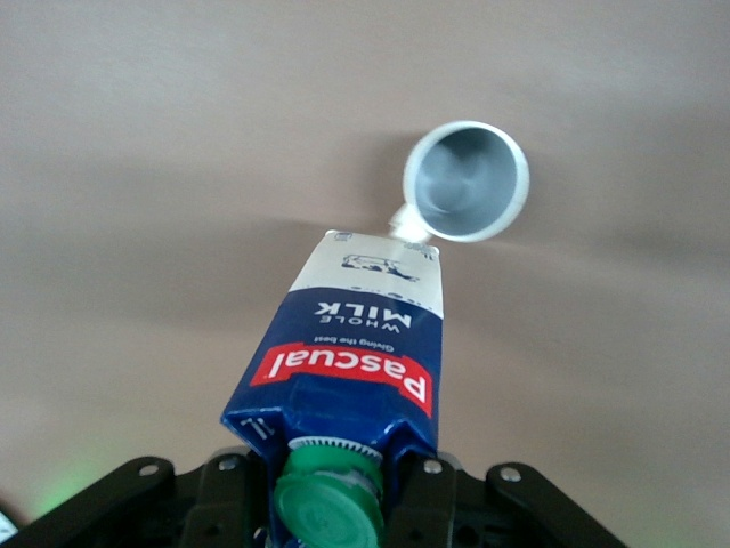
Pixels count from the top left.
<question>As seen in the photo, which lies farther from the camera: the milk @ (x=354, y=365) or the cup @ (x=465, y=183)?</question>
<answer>It would be the cup.</answer>
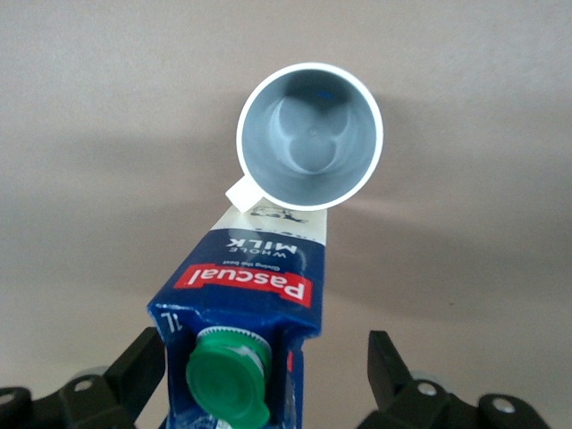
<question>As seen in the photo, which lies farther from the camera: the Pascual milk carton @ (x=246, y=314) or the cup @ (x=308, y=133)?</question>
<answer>It would be the cup.</answer>
